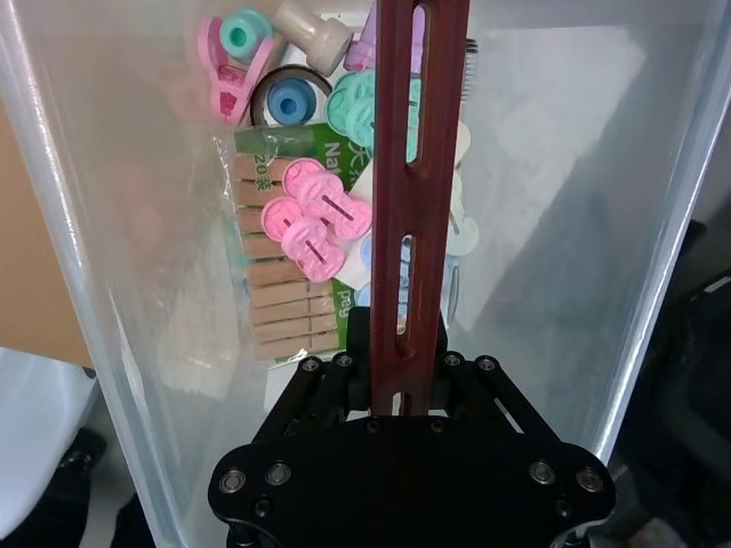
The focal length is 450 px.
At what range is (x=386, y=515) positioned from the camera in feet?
0.324

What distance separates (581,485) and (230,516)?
0.082 metres

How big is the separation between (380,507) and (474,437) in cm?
3.2

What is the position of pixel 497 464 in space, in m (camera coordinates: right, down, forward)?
(0.033, 0.047, 0.111)

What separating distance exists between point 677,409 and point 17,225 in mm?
968

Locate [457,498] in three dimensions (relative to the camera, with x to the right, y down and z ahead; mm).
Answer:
(22, 52, 103)

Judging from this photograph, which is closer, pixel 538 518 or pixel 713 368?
pixel 538 518

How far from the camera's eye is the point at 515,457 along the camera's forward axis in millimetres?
113

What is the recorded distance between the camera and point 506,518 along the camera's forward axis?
9.8 cm

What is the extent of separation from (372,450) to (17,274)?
416 mm

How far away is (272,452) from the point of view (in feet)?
0.375

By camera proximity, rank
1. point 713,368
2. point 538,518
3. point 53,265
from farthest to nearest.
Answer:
1. point 713,368
2. point 53,265
3. point 538,518

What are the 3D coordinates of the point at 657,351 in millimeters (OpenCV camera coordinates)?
(566, 148, 854)

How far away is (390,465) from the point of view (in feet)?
0.363

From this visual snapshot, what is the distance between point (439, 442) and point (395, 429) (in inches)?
0.47

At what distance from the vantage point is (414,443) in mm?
116

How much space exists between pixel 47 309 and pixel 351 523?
1.403ft

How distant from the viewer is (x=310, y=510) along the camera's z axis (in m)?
0.100

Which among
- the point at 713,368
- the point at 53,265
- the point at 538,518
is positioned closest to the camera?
the point at 538,518

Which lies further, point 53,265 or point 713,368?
point 713,368

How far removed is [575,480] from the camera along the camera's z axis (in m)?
0.107

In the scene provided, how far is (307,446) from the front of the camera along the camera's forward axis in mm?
116
